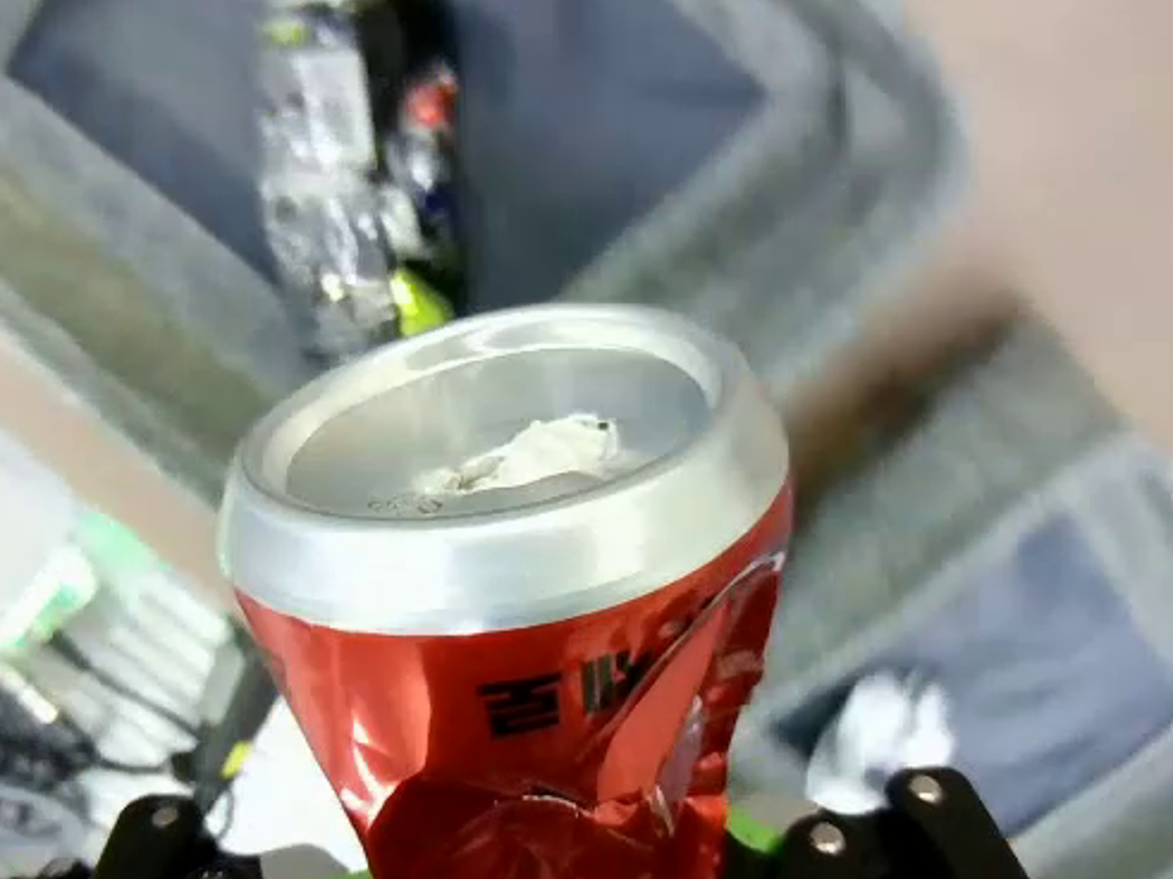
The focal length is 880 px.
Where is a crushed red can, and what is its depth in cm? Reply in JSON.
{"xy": [507, 531], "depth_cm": 7.5}
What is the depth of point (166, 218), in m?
0.273
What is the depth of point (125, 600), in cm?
53.5
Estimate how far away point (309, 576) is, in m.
0.080
